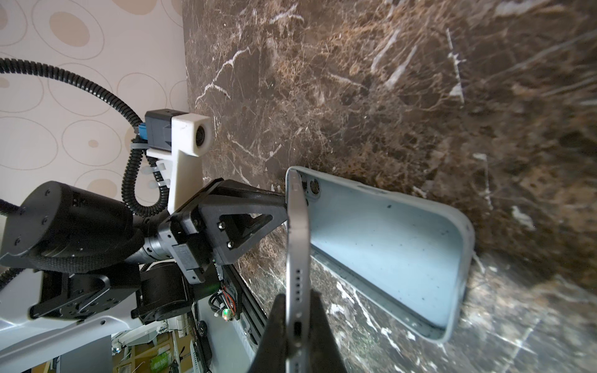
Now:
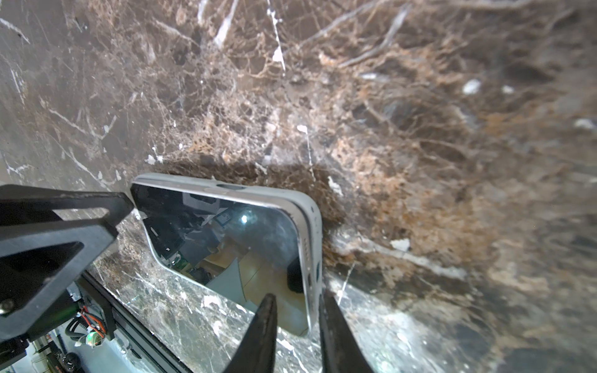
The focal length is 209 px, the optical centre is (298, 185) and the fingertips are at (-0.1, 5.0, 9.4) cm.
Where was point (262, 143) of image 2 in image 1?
[425, 168]
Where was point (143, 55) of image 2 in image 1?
[314, 100]
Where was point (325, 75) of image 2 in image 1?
[519, 104]
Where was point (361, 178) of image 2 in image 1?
[568, 211]
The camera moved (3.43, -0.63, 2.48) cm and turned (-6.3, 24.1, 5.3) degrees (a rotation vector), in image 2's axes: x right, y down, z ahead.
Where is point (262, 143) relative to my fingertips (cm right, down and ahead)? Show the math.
Same point in image 1: (425, 168)
Lens distortion: small
With the camera's turn undone = (425, 168) rotated by (6.3, -24.1, -5.3) degrees = (323, 142)
Shift in x = 323 − 262 = 61 px
Pixels from centre = 323 − 298 = 25 px
Depth = (focal length × move right − pixels from centre × move ahead) ÷ shift = (209 × 3.43 − 25 × 2.48) ÷ 61 = (716.87 − 62) ÷ 61 = 654.87 ÷ 61 = 10.7 cm
Right of the camera ≈ -1.8 cm
Down from the camera ≈ -2.0 cm
Offset = (right, down, depth) − fingertips = (-1.8, -2.0, 10.7) − (-0.1, 5.0, 9.4) = (-1.7, -7.0, 1.3) cm
Between the fingers? no
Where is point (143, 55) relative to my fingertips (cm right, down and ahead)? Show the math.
Same point in image 1: (314, 100)
Lens distortion: small
With the camera's turn undone = (314, 100) rotated by (6.3, -24.1, -5.3) degrees = (211, 68)
Shift in x = 211 − 143 = 68 px
Pixels from centre = 211 − 298 = -87 px
Depth = (focal length × move right − pixels from centre × move ahead) ÷ shift = (209 × 3.43 − (-87) × 2.48) ÷ 68 = (716.87 − (-215.76)) ÷ 68 = 932.63 ÷ 68 = 13.7 cm
Right of the camera ≈ -10.2 cm
Down from the camera ≈ -8.0 cm
Offset = (right, down, depth) − fingertips = (-10.2, -8.0, 13.7) − (-0.1, 5.0, 9.4) = (-10.1, -13.0, 4.3) cm
Between the fingers? no
